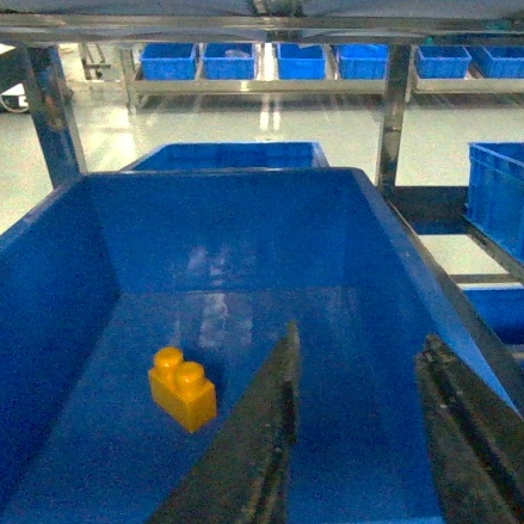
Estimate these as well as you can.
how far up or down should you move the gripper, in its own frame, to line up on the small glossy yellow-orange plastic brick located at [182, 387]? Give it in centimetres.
25.0 down
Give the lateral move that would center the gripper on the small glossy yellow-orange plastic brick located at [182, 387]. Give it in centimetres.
12.3 left
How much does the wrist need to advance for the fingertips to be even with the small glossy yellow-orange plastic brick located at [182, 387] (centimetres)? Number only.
22.7
